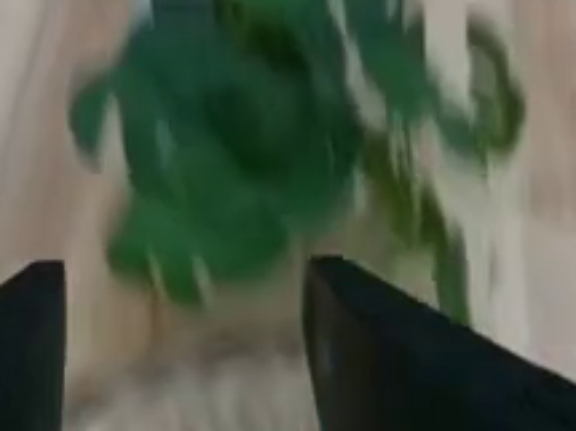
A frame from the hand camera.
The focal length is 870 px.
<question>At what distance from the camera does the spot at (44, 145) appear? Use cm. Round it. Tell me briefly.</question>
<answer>The distance between the lens and the spot at (44, 145) is 33 cm.</answer>
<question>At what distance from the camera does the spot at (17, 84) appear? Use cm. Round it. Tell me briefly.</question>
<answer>The distance between the lens and the spot at (17, 84) is 34 cm.</answer>
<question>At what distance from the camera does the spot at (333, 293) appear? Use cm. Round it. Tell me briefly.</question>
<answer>The distance between the lens and the spot at (333, 293) is 10 cm.</answer>
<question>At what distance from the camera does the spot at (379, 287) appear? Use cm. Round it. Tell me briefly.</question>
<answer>The distance between the lens and the spot at (379, 287) is 10 cm.</answer>
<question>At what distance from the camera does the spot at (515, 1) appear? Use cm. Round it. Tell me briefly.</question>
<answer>The distance between the lens and the spot at (515, 1) is 44 cm.</answer>
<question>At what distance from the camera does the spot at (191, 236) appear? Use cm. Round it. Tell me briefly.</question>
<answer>The distance between the lens and the spot at (191, 236) is 25 cm.</answer>
